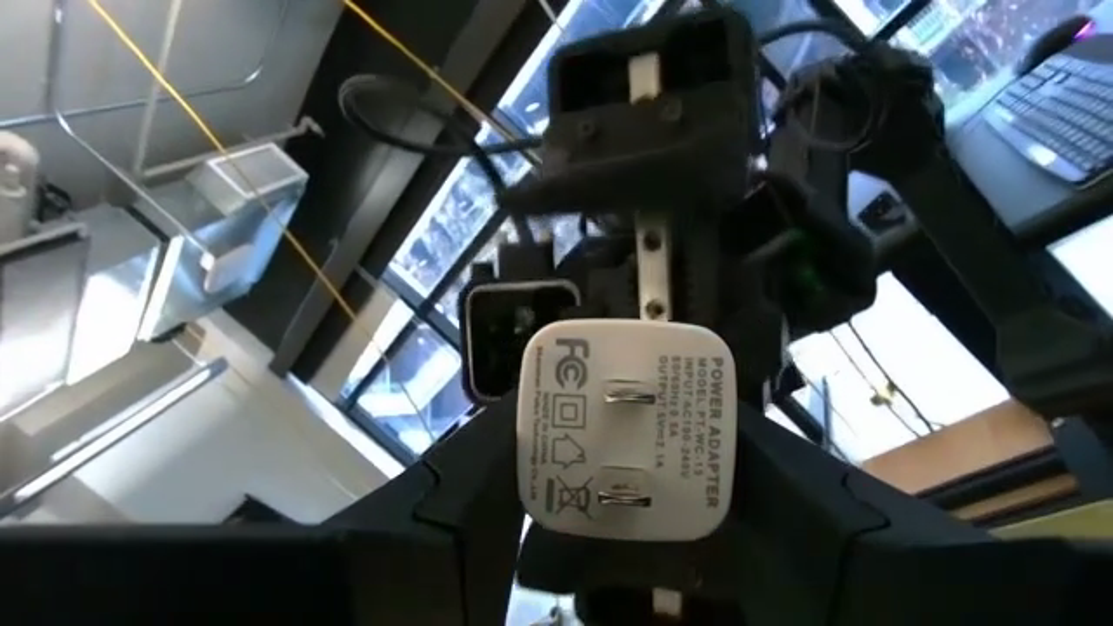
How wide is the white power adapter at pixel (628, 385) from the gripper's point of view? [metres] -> 0.032
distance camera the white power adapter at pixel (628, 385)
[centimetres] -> 8.2
